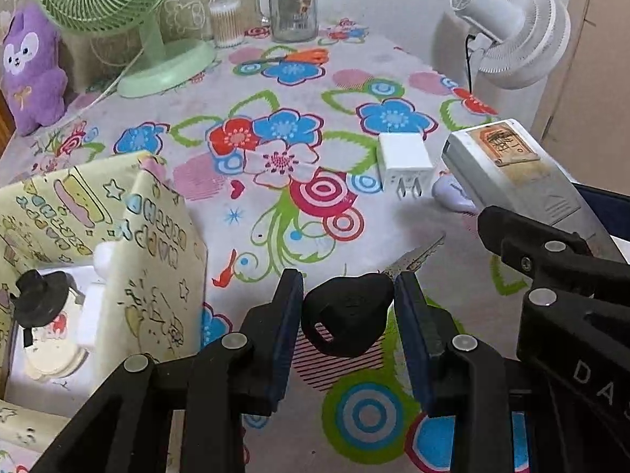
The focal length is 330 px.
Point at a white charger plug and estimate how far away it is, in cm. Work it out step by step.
Location: (403, 160)
Edges: (406, 132), (406, 196)
Apparent size = 196 − 132 = 64 px
True size ≈ 5.4 cm
Distance from the camera = focal length × true size ÷ apparent size = 330 × 5.4 ÷ 64 = 27.8 cm
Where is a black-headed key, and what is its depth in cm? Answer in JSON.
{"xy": [348, 318], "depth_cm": 11.0}
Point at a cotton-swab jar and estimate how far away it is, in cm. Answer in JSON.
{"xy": [226, 24], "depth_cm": 47.1}
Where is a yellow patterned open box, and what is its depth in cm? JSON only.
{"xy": [73, 247], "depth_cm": 17.9}
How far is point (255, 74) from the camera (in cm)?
41.6
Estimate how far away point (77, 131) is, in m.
0.35
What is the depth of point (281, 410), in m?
0.15
